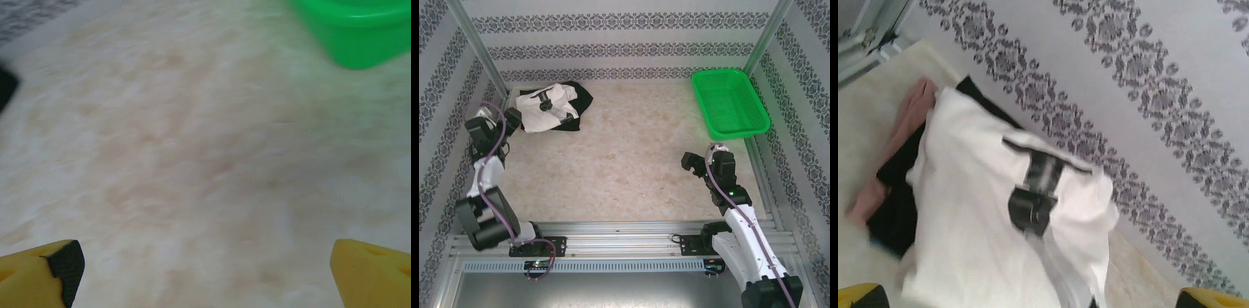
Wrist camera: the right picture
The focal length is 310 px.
(1) find the forward offset of the pinkish cloth at x=904, y=127 from the fingertips along the gripper's axis
(in metres)
Solution: 0.250 metres
(2) You're trying to reach the white t-shirt at x=986, y=240. Move left or right?
Solution: Left
(3) left or right for the pinkish cloth at x=904, y=127
Solution: Left
(4) whats the distance gripper tips -> the black t-shirt at x=893, y=213
(in metres)
Solution: 0.195 metres
(5) Let me know the depth of the white t-shirt at x=986, y=240. (in metres)
Solution: 0.263 metres
